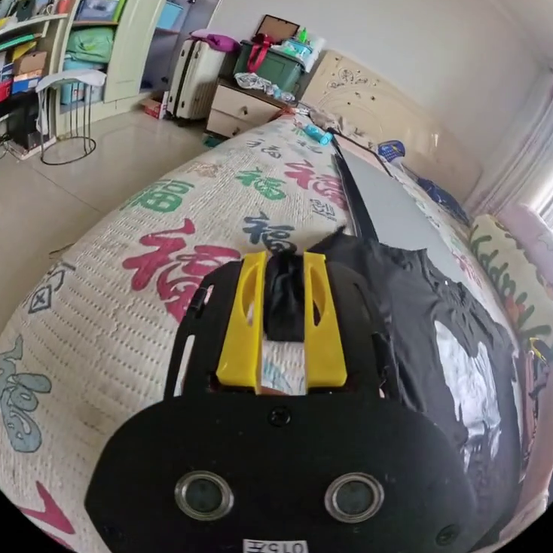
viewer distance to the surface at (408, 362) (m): 0.44
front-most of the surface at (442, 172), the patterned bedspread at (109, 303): patterned bedspread at (109, 303)
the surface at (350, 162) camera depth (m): 1.54
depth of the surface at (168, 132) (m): 2.50
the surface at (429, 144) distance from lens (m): 2.72
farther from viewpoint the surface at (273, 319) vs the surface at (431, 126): surface at (431, 126)
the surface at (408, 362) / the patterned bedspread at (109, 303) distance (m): 0.64
